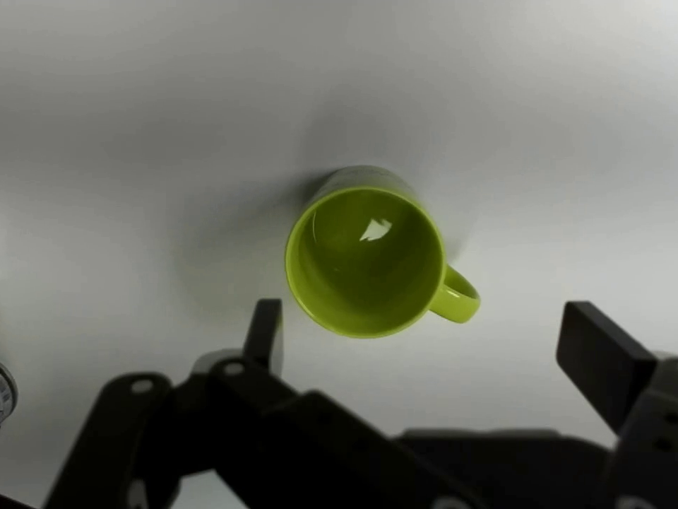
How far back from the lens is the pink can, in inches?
pink can not found

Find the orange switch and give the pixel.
not found

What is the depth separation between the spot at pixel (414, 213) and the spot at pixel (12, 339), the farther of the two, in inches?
about 2.1 inches

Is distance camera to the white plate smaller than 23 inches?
white plate not found

